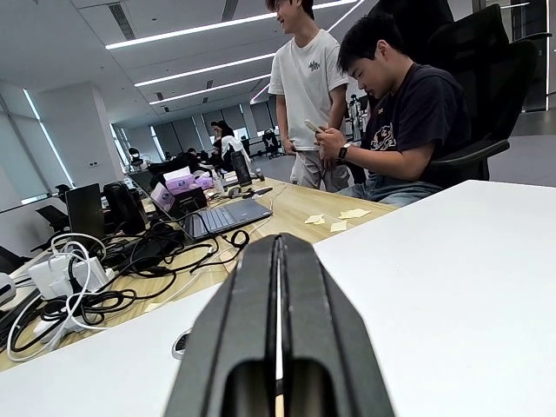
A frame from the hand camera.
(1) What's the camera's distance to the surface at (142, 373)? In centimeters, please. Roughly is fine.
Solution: 31 centimeters
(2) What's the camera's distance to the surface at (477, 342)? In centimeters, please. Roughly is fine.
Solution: 24 centimeters
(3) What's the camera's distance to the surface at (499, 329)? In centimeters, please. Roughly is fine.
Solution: 24 centimeters
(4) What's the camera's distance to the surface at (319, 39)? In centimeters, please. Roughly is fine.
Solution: 128 centimeters
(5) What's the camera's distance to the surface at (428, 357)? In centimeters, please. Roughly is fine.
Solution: 23 centimeters
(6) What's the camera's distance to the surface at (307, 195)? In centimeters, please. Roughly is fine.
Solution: 89 centimeters
